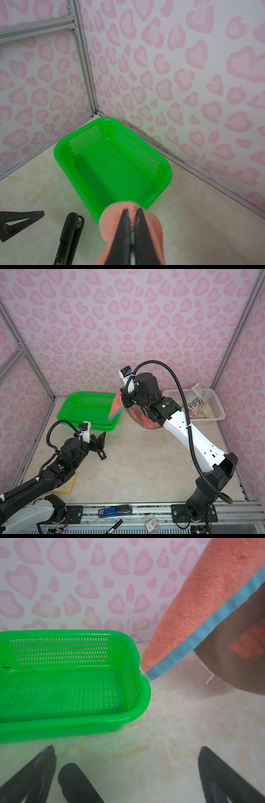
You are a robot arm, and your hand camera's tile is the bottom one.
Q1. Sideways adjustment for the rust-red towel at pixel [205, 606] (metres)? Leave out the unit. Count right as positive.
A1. +0.079

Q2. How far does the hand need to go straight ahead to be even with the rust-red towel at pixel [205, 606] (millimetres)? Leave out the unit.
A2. 90

